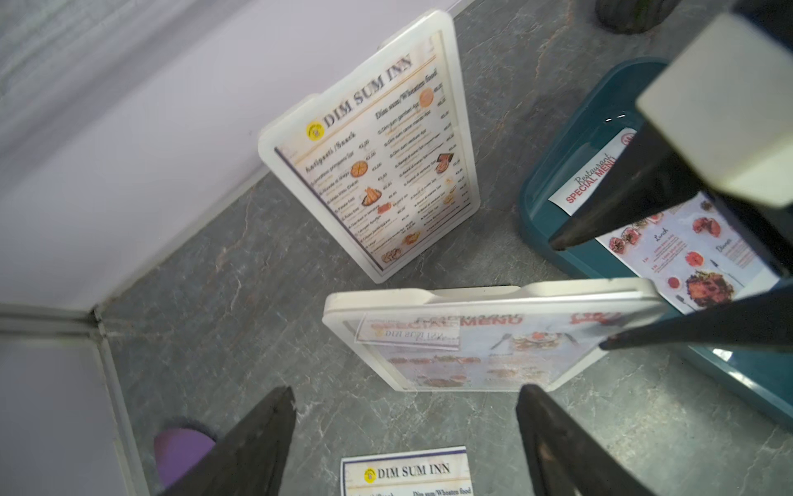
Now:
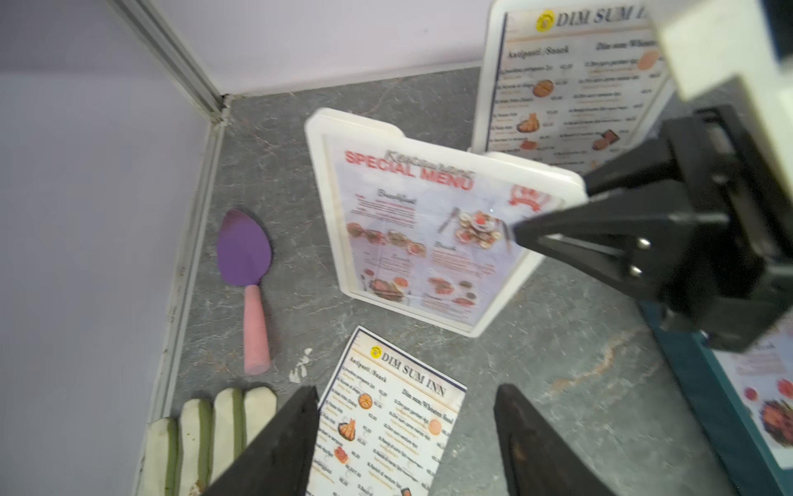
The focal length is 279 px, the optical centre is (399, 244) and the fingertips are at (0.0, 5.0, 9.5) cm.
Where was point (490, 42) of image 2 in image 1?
[281, 173]
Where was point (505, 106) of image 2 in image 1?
[338, 199]
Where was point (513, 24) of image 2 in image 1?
[289, 150]
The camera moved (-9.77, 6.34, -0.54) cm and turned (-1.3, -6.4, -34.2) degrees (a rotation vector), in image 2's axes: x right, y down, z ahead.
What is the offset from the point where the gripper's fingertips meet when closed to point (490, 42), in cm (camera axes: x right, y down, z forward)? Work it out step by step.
In image 1: (281, 173)
Lens distortion: small
With the camera's turn undone = (281, 173) rotated by (1.3, 6.4, 34.2) degrees = (373, 125)
Parallax in x = 373 − 490 = -117 px
Pixels from centre = 373 − 399 = -26 px
Depth = (focal length × move right − pixels from centre × move ahead) ÷ parallax = (279 × (-9.77) − (-26) × (-0.54)) ÷ (-117) = (-2725.83 − 14.04) ÷ (-117) = -2739.87 ÷ (-117) = 23.4 cm
Right of the camera ≈ 7.6 cm
Down from the camera ≈ -15.9 cm
Offset = (right, down, depth) − fingertips = (7.6, -15.9, 23.4) − (0.0, 5.0, 9.5) = (7.6, -20.9, 13.9) cm
Would the fingertips close on that exact spot? no
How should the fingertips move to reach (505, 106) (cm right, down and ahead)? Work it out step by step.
In image 1: (338, 199)
Lens distortion: small
With the camera's turn undone = (338, 199) rotated by (1.3, 6.4, 34.2) degrees = (405, 176)
Parallax in x = 405 − 505 = -100 px
Pixels from centre = 405 − 399 = 6 px
Depth = (focal length × move right − pixels from centre × move ahead) ÷ parallax = (279 × (-9.77) − 6 × (-0.54)) ÷ (-100) = (-2725.83 − (-3.24)) ÷ (-100) = -2722.59 ÷ (-100) = 27.2 cm
Right of the camera ≈ 10.4 cm
Down from the camera ≈ -12.7 cm
Offset = (right, down, depth) − fingertips = (10.4, -12.7, 27.2) − (0.0, 5.0, 9.5) = (10.4, -17.7, 17.7) cm
Would the fingertips close on that exact spot? no
